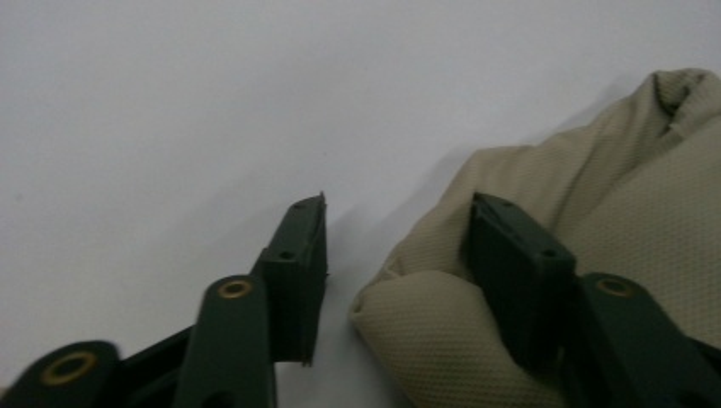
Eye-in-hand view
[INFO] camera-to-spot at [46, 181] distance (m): 0.13
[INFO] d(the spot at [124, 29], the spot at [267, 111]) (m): 0.08
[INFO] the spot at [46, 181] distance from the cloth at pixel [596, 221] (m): 0.17
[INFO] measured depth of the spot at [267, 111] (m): 0.14
